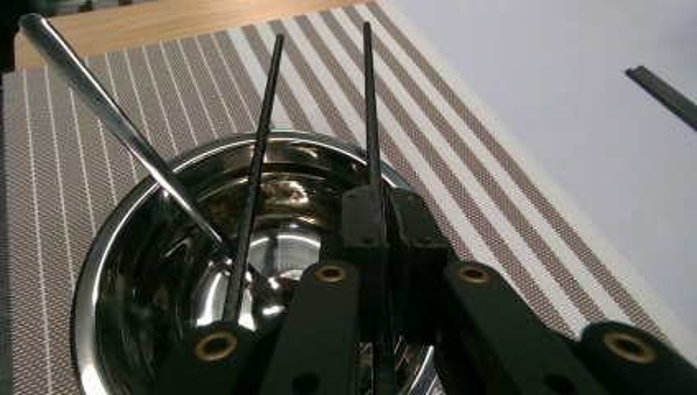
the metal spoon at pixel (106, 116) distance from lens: 0.142 m
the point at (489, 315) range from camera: 0.060 m
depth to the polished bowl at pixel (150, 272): 0.150 m
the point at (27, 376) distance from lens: 0.155 m
